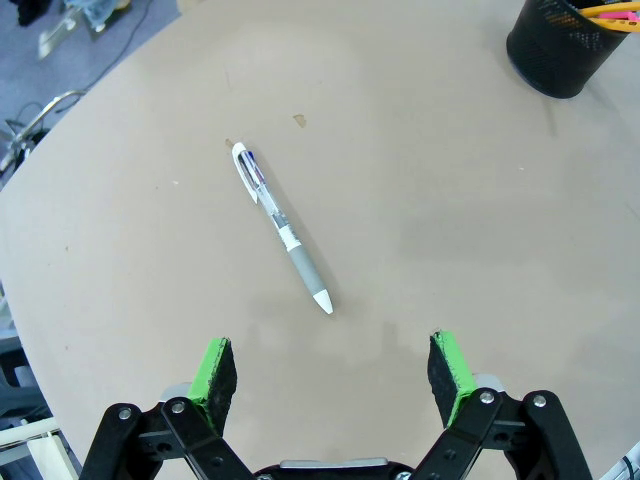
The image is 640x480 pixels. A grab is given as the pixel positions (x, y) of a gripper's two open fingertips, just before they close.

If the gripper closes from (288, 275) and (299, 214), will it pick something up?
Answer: No

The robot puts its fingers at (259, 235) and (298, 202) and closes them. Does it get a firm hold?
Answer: Yes

